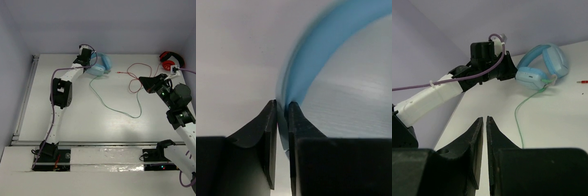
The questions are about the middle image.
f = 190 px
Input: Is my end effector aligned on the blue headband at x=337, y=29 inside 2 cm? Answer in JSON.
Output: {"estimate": false}
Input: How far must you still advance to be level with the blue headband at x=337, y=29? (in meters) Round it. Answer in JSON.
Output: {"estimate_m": 0.07}
